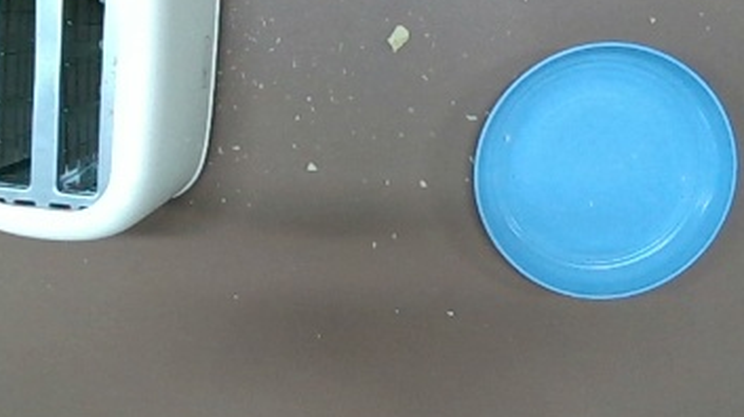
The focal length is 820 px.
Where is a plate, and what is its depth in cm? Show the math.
Position in the image: (605, 148)
Opposite edges: (475, 170), (736, 170)
Span in pixels = 736 - 475 = 261 px
Actual span ≈ 19.7 cm
Distance = focal length * actual span / span in pixels = 820 * 19.7 / 261 = 61.9 cm
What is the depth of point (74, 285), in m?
0.67
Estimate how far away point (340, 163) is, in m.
0.65
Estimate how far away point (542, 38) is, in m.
0.62
